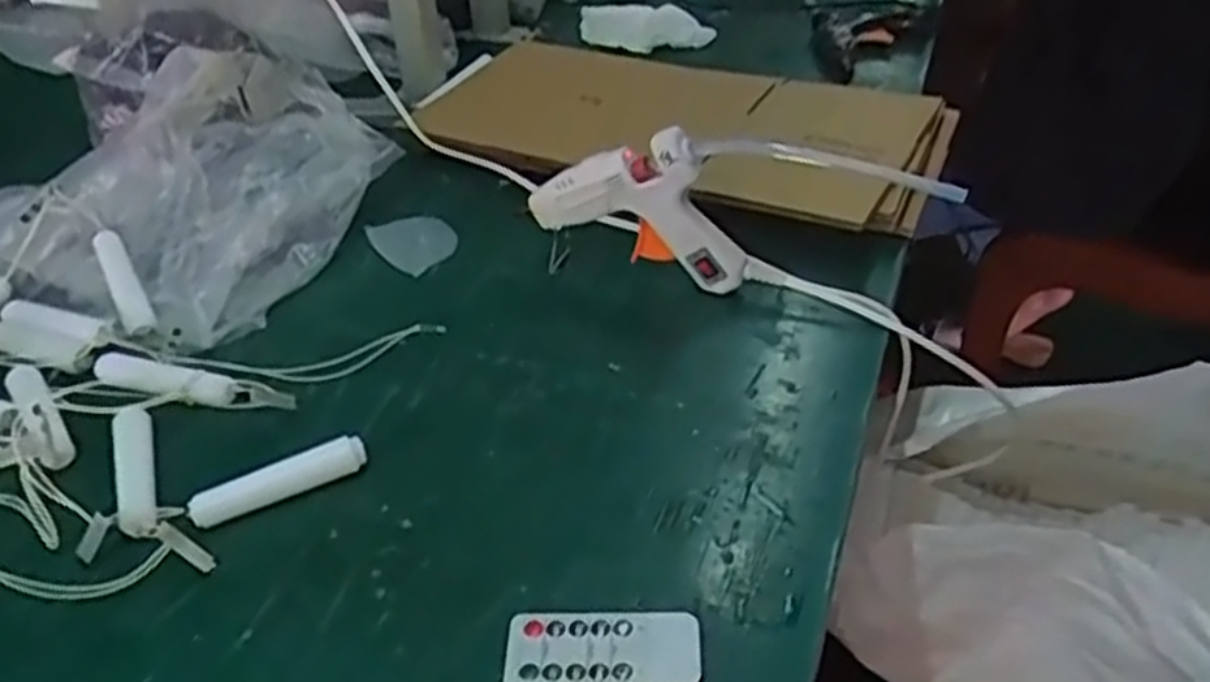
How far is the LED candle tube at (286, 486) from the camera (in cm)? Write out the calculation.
Edges: (188, 517), (365, 447)
Physical size ≈ 9.8 cm
Apparent size = sqrt((365 - 188)^2 + (517 - 447)^2) = 190 px
Focal length ≈ 980 px
Depth = focal length * physical size / apparent size = 980 * 9.8 / 190 = 50.5 cm
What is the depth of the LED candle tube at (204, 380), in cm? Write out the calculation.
Edges: (93, 365), (296, 406)
Physical size ≈ 12.0 cm
Apparent size = sqrt((296 - 93)^2 + (406 - 365)^2) = 207 px
Depth = focal length * physical size / apparent size = 980 * 12.0 / 207 = 56.8 cm
